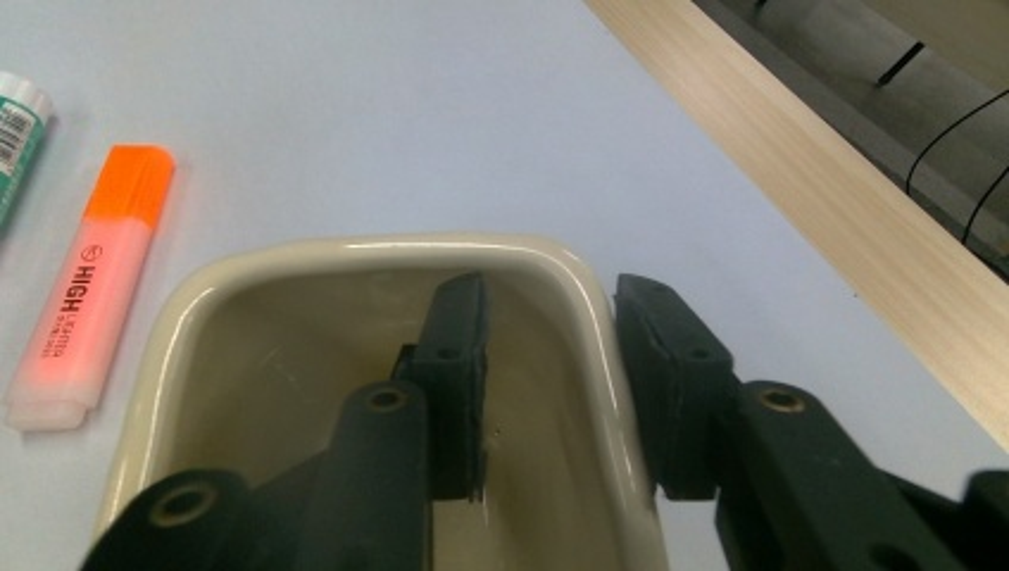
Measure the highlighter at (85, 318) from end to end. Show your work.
Physical span ≈ 11.9 cm
Opposite edges: (39, 430), (156, 149)
Span in the image = √((156 - 39)² + (430 - 149)²) = 304 px
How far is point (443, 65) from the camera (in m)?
0.28
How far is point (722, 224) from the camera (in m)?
0.24
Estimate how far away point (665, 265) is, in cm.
23.0
